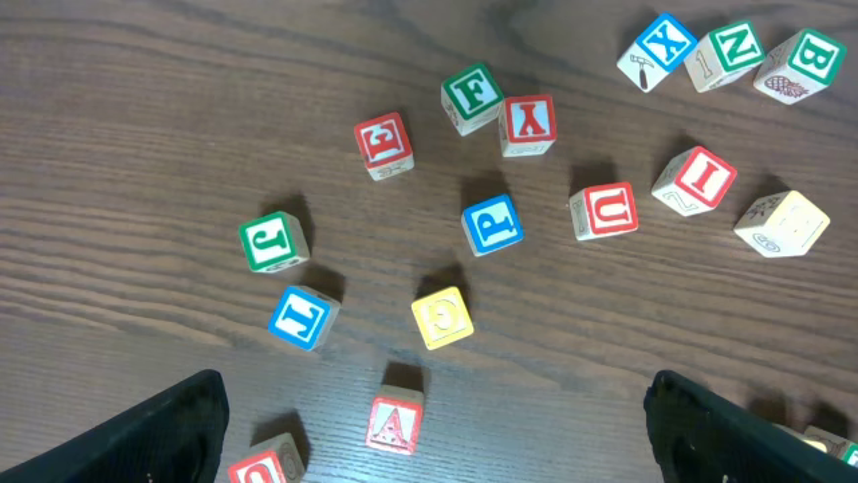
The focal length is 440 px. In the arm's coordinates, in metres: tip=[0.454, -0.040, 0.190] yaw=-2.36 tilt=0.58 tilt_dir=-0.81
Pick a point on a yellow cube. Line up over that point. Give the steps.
Yellow cube: pixel (439, 309)
Where the gripper would land: (425, 332)
Gap right in the image ~ 0.008 m
Gap up in the image ~ 0.013 m
Image right, in the arm's axes = (cos(yaw), sin(yaw)) = (cos(-2.36), sin(-2.36)) = (-0.710, -0.704)
Image up, in the arm's axes = (-sin(yaw), cos(yaw)) = (0.704, -0.710)
Move = gap right * image right + gap up * image up = 0.008 * (-0.710, -0.704) + 0.013 * (0.704, -0.710) = (0.003, -0.015) m
Goal = tip + move = (0.454, -0.040) + (0.003, -0.015) = (0.457, -0.055) m
Distance to move = sqrt(0.003**2 + (-0.015)**2) = 0.015 m
Lined up before moving (within 0.02 m)? 0.015 < 0.02, so yes
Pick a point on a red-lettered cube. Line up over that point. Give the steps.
Red-lettered cube: pixel (380, 133)
Where the gripper would land: (425, 332)
Gap right in the image ~ -0.030 m
Gap up in the image ~ 0.122 m
Image right, in the arm's axes = (cos(yaw), sin(yaw)) = (cos(-2.36), sin(-2.36)) = (-0.710, -0.704)
Image up, in the arm's axes = (-sin(yaw), cos(yaw)) = (0.704, -0.710)
Move = gap right * image right + gap up * image up = -0.030 * (-0.710, -0.704) + 0.122 * (0.704, -0.710) = (0.107, -0.065) m
Goal = tip + move = (0.454, -0.040) + (0.107, -0.065) = (0.561, -0.105) m
Distance to move = sqrt(0.107**2 + (-0.065)**2) = 0.125 m
Lined up before moving (within 0.02 m)? 0.125 >= 0.02, so no
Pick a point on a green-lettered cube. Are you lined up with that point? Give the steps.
Green-lettered cube: pixel (272, 234)
Where the gripper would land: (425, 332)
Gap right in the image ~ -0.095 m
Gap up in the image ~ 0.058 m
Image right, in the arm's axes = (cos(yaw), sin(yaw)) = (cos(-2.36), sin(-2.36)) = (-0.710, -0.704)
Image up, in the arm's axes = (-sin(yaw), cos(yaw)) = (0.704, -0.710)
Move = gap right * image right + gap up * image up = -0.095 * (-0.710, -0.704) + 0.058 * (0.704, -0.710) = (0.108, 0.026) m
Goal = tip + move = (0.454, -0.040) + (0.108, 0.026) = (0.562, -0.014) m
Distance to move = sqrt(0.108**2 + 0.026**2) = 0.111 m
Lined up (within 0.02 m)? 0.111 >= 0.02, so no
